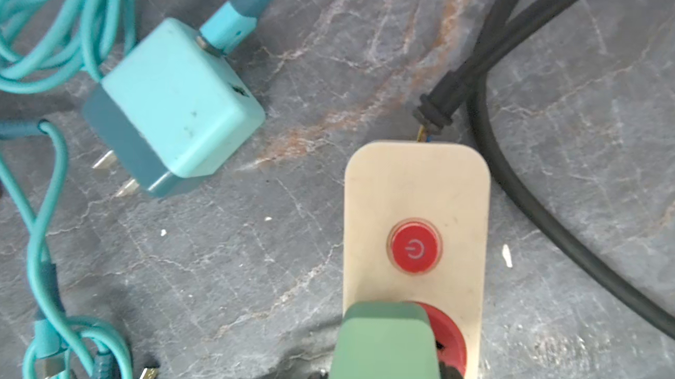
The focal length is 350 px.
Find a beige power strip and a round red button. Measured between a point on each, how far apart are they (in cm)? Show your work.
Beige power strip: pixel (465, 195), depth ≈ 11.1 cm
Round red button: pixel (413, 247), depth ≈ 11.2 cm
Difference in the image plane ≈ 2.3 cm
Depth difference = 11.2 − 11.1 = 0.1 cm
Total distance = √(difference in the image plane² + depth difference²) = √(2.3² + 0.1²) = 2.3 cm
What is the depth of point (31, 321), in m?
0.161
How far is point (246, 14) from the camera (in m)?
0.121
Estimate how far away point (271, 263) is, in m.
0.148
